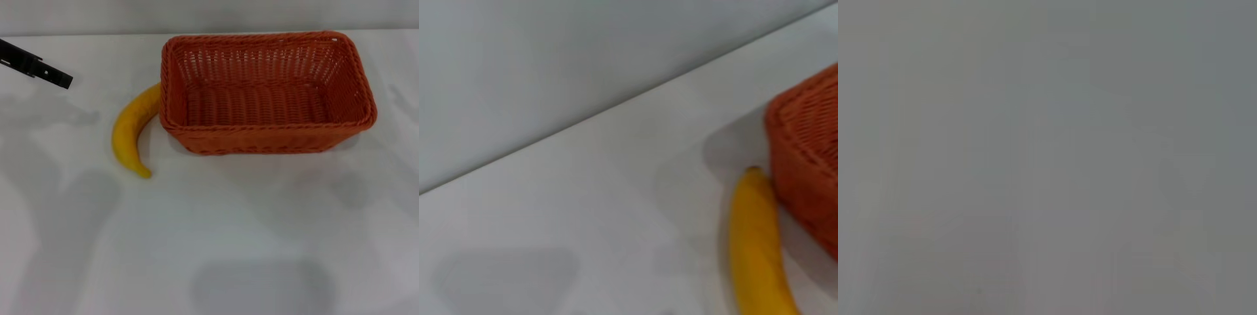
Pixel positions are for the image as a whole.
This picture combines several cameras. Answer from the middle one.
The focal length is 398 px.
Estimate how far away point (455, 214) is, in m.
0.343
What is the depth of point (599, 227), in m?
0.346
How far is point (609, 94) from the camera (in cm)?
42.4
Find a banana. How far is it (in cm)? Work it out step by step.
Location: (755, 249)
Edge pixels: (728, 250), (780, 240)
Size in the image = sqrt((780 - 728)**2 + (250 - 240)**2) = 53 px
Physical size ~ 4.1 cm
Depth = focal length * physical size / size in the image = 398 * 4.1 / 53 = 30.8 cm
